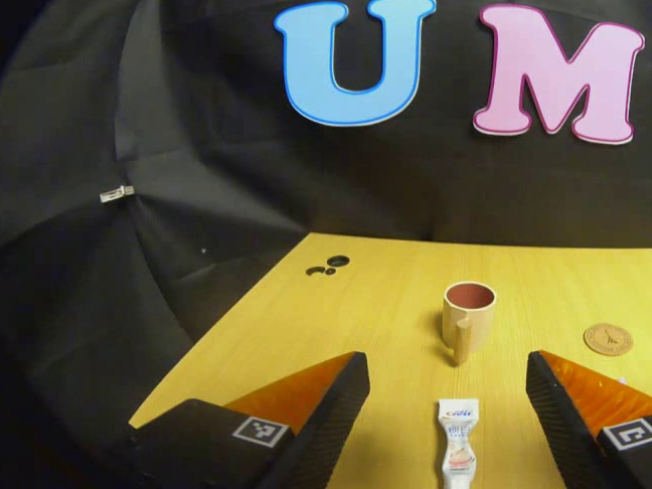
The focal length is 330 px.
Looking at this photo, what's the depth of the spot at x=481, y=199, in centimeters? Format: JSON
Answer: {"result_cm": 62.7}
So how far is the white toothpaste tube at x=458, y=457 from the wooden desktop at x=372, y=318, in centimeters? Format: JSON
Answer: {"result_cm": 30.6}
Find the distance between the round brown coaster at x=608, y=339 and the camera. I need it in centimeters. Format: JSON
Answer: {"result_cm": 34.8}
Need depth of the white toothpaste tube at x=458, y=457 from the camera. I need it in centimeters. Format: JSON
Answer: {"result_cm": 25.8}
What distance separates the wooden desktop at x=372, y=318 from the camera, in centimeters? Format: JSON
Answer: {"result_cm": 53.6}
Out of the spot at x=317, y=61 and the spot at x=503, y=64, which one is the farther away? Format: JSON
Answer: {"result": "spot at x=317, y=61"}
